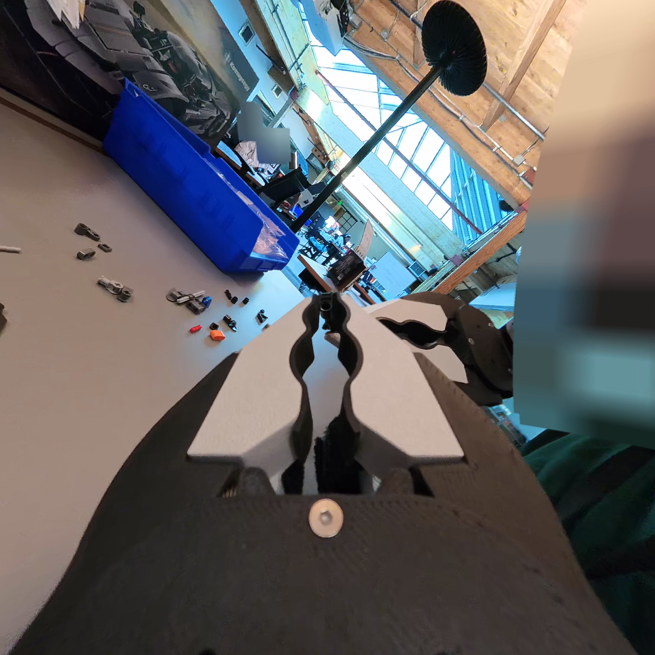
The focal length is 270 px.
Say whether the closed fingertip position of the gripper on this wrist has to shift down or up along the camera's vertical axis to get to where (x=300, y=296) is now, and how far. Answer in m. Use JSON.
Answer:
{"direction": "up", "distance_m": 0.062}

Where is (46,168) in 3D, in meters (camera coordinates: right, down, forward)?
(-0.286, -0.162, 0.280)

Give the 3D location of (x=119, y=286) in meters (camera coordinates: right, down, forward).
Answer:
(-0.173, -0.034, 0.228)

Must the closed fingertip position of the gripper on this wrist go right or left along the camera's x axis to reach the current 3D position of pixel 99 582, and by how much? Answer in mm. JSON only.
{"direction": "left", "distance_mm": 35}

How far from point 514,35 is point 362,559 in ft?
14.31

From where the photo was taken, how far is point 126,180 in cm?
40.0

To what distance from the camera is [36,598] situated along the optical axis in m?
0.10

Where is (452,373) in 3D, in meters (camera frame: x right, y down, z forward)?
(0.083, 0.030, 0.183)

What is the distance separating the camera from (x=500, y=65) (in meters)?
3.05

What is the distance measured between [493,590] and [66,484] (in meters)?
0.17

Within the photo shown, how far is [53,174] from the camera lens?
0.919 feet

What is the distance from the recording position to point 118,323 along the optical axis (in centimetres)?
21.0

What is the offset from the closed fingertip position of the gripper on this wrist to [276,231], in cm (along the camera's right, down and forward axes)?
(-10.6, -18.5, 41.9)

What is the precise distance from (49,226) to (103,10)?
12.96 inches

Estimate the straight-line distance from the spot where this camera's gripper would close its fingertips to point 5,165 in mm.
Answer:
319

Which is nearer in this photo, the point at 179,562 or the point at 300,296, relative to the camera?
the point at 179,562

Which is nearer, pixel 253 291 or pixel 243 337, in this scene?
pixel 243 337

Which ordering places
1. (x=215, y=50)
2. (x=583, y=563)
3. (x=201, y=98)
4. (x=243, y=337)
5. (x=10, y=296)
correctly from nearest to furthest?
(x=10, y=296) → (x=583, y=563) → (x=243, y=337) → (x=215, y=50) → (x=201, y=98)

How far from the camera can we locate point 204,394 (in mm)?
79

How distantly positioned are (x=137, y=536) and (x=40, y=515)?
0.11m

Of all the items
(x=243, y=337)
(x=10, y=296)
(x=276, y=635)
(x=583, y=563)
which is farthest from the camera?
(x=243, y=337)

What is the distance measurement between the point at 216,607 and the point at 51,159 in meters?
0.44

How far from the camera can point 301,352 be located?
0.10 metres

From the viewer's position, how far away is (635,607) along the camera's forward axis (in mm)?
170

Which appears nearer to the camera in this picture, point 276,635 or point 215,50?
point 276,635

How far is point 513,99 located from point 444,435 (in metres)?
4.72

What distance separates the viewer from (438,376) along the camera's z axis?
0.279 ft
